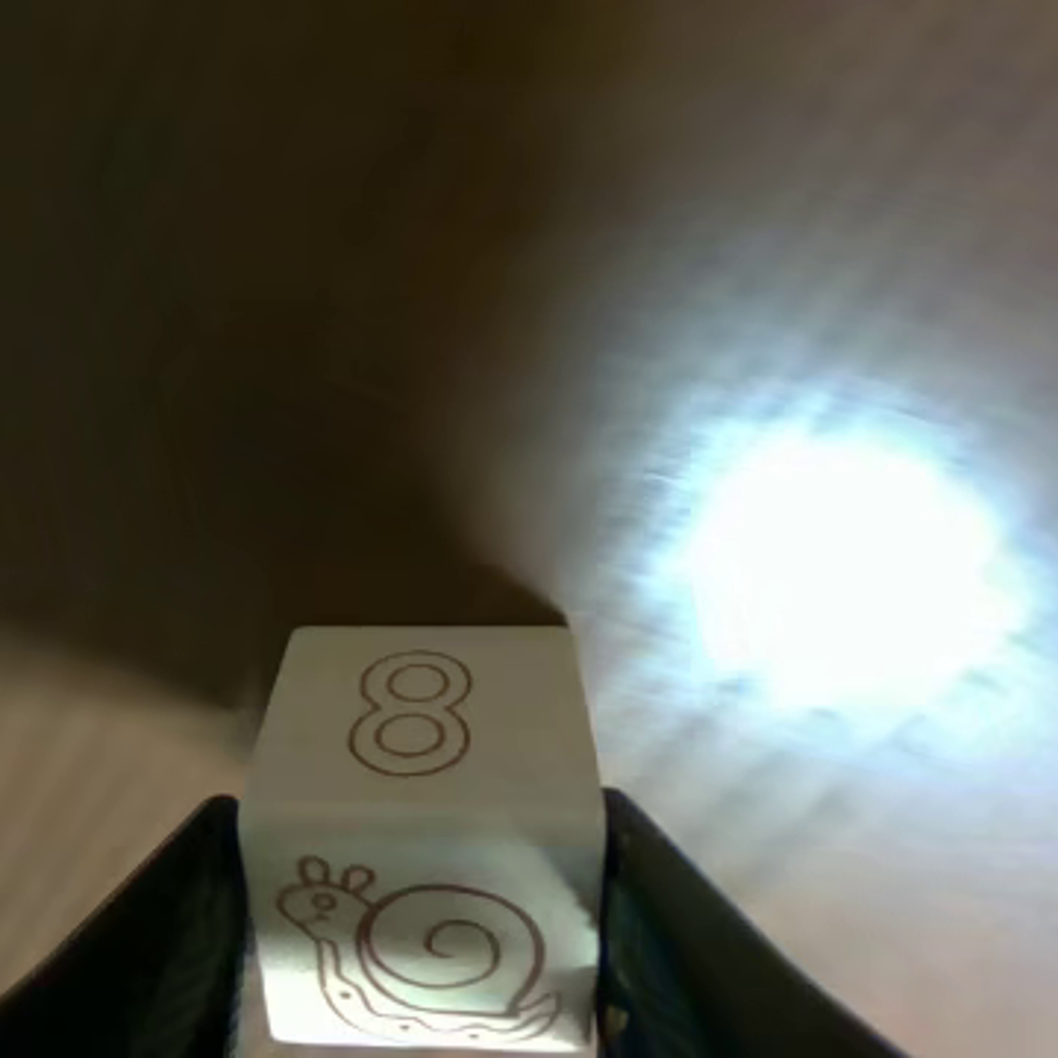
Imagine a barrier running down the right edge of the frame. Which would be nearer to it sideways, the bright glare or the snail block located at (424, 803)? the bright glare
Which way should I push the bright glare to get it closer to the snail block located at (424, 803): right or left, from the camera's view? left
